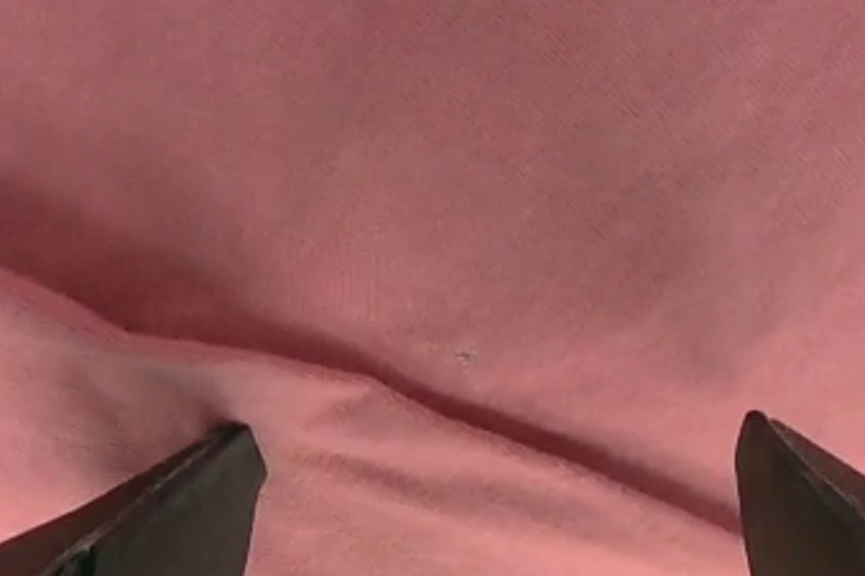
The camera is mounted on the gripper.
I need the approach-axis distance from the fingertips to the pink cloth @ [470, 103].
2.0 centimetres
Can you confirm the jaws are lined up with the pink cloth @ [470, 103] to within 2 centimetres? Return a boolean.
false
